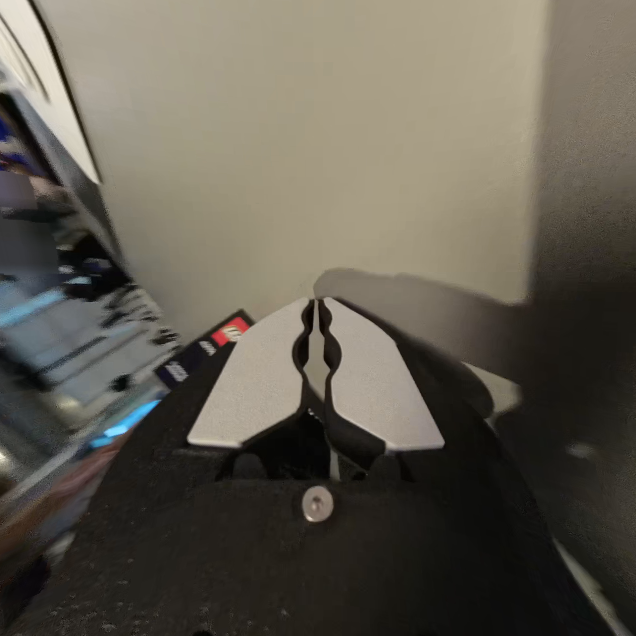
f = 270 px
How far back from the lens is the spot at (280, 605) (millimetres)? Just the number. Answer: 39
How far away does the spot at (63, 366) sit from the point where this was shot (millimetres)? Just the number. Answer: 4235
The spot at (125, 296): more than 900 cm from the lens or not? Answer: nope
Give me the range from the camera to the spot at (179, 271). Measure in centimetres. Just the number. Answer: 25.3
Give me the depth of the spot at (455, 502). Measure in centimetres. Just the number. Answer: 5.3
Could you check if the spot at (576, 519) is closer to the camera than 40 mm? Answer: nope
